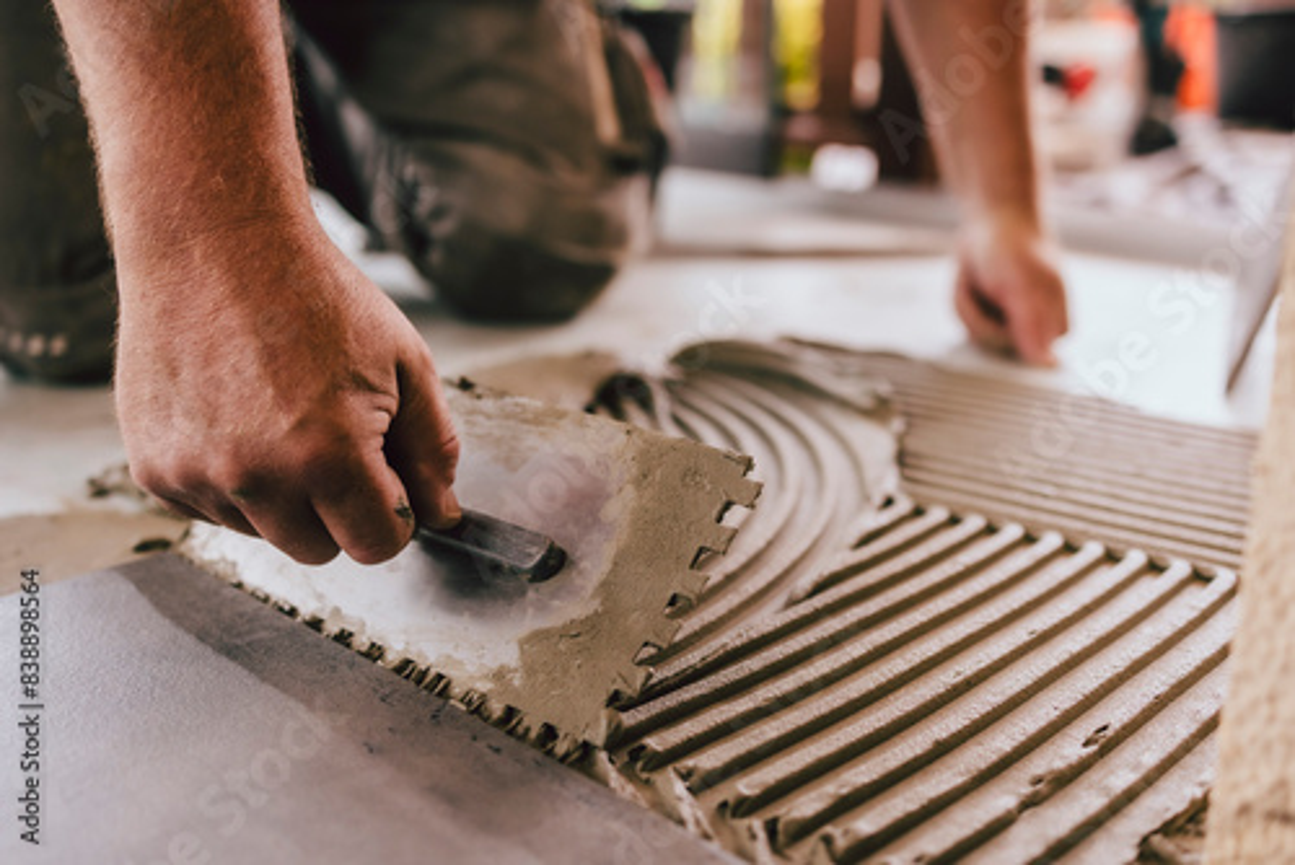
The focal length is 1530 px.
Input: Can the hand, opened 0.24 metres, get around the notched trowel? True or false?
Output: True.
